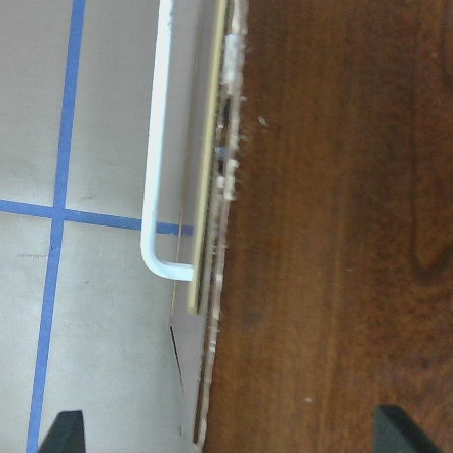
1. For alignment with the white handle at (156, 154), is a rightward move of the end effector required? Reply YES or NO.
NO
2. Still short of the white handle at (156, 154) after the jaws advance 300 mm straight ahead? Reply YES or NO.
NO
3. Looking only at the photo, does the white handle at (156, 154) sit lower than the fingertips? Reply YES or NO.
NO
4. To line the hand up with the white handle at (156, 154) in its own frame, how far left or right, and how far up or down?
left: 33 mm and up: 100 mm
